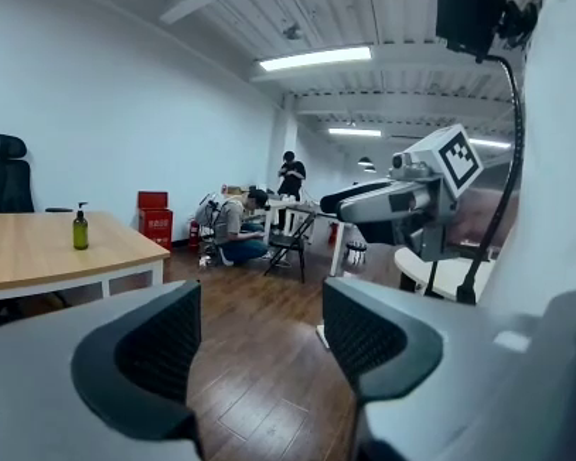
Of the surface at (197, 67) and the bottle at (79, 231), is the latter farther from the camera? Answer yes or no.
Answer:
No.
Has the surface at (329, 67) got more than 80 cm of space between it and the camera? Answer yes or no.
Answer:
Yes.
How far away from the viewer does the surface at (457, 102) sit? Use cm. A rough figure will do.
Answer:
242 cm.
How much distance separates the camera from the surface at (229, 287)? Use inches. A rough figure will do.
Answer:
68 in.
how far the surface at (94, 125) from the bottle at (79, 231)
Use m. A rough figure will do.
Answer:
1.24 m.
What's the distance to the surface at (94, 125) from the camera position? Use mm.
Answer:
1101 mm.
